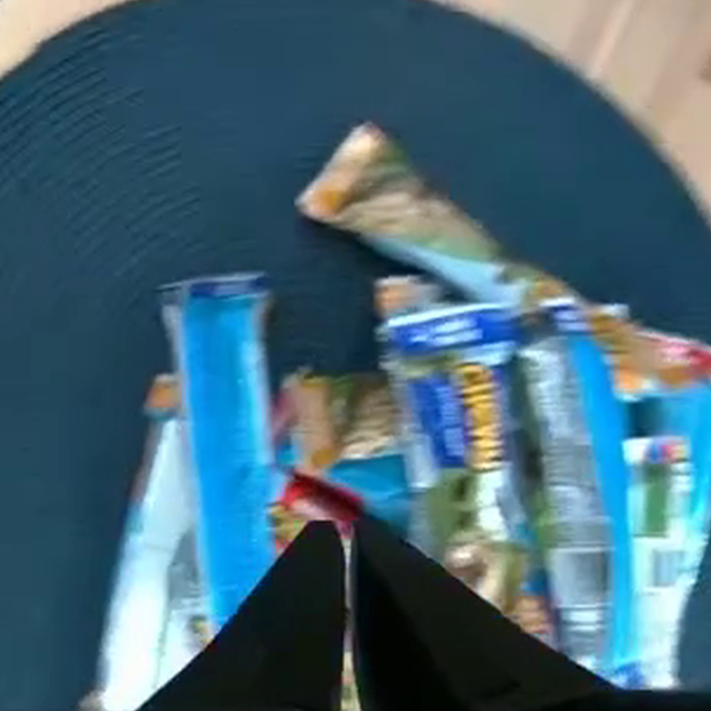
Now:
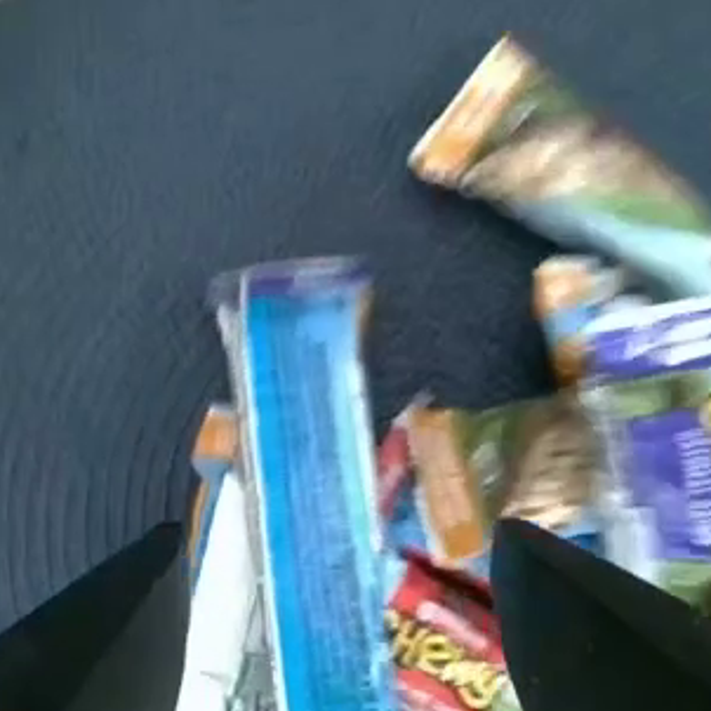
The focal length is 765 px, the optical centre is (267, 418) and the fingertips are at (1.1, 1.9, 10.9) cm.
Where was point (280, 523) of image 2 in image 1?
[204, 447]
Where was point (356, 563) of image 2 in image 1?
[254, 476]
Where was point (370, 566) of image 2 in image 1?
[264, 475]
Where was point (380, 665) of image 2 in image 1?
[266, 536]
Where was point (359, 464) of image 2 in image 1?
[258, 412]
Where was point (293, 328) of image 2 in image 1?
[215, 322]
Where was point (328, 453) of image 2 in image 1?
[238, 404]
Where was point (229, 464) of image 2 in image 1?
[171, 412]
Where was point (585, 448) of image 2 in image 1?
[392, 399]
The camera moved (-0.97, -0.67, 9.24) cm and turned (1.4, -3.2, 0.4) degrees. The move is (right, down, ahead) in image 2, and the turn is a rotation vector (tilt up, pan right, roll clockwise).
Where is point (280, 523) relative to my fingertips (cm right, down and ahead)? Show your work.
Same point in image 1: (204, 447)
Lens distortion: small
Without the rotation = (204, 447) rotated by (-1.4, 3.2, -0.4) degrees = (247, 466)
Parallax in y = 466 − 523 = -57 px
Pixels from centre = 466 − 418 = 48 px
Depth = (focal length × move down − pixels from centre × move ahead) ÷ parallax = (765 × (-0.67) − 48 × 9.24) ÷ (-57) = (-512.55 − 443.52) ÷ (-57) = -956.07 ÷ (-57) = 16.8 cm
Right of the camera = (x − centre x) × depth ÷ focal length = (280 − 267) × 16.8 ÷ 765 = 0.3 cm
Down from the camera = (y − centre y) × depth ÷ focal length = (523 − 418) × 16.8 ÷ 765 = 2.3 cm
Offset = (right, down, depth) − fingertips = (0.3, 2.3, 16.8) − (1.1, 1.9, 10.9) = (-0.8, 0.4, 5.9) cm
Between the fingers? no
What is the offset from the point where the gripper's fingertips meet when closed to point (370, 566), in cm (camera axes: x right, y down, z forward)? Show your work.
Same point in image 1: (264, 475)
Lens distortion: small
Without the rotation = (264, 475) rotated by (-1.4, 3.2, -0.4) degrees = (307, 494)
Parallax in y = 494 − 566 = -72 px
Pixels from centre = 494 − 418 = 76 px
Depth = (focal length × move down − pixels from centre × move ahead) ÷ parallax = (765 × (-0.67) − 76 × 9.24) ÷ (-72) = (-512.55 − 702.24) ÷ (-72) = -1214.79 ÷ (-72) = 16.9 cm
Right of the camera = (x − centre x) × depth ÷ focal length = (370 − 267) × 16.9 ÷ 765 = 2.3 cm
Down from the camera = (y − centre y) × depth ÷ focal length = (566 − 418) × 16.9 ÷ 765 = 3.3 cm
Offset = (right, down, depth) − fingertips = (2.3, 3.3, 16.9) − (1.1, 1.9, 10.9) = (1.2, 1.4, 6.0) cm
Between the fingers? no
